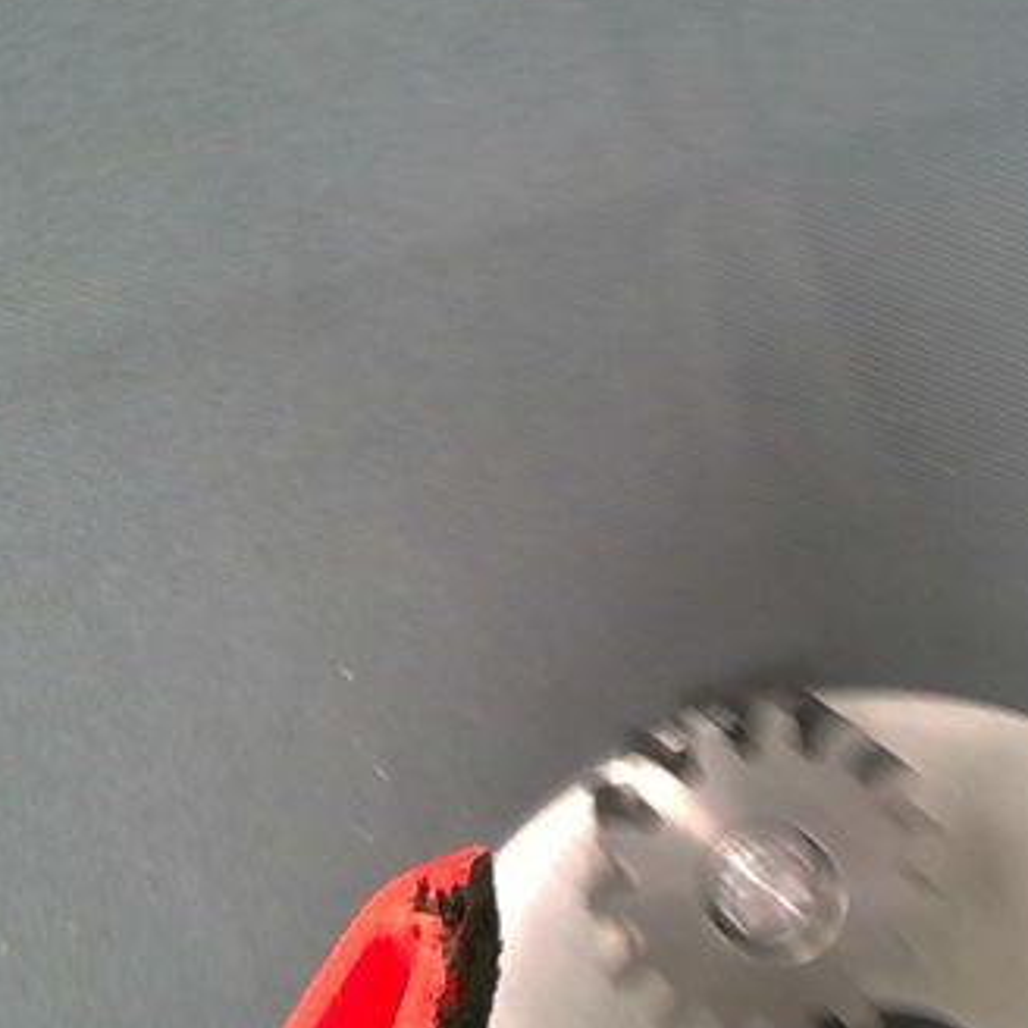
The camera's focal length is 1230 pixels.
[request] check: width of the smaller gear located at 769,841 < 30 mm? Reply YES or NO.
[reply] NO.
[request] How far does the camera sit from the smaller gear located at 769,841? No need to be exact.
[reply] Somewhere near 16 cm.
